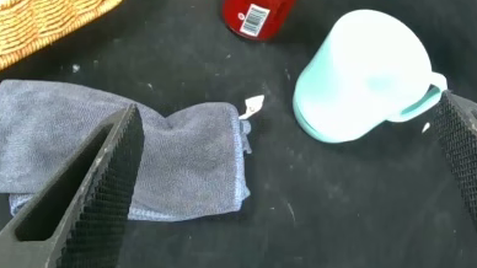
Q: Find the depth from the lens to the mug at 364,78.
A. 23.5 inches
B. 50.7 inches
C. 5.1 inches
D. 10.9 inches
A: D.
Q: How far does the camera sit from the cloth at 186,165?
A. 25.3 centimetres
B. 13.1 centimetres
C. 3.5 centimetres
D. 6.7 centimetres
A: A.
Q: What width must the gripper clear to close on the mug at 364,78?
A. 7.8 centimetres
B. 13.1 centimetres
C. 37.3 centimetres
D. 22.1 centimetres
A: A.
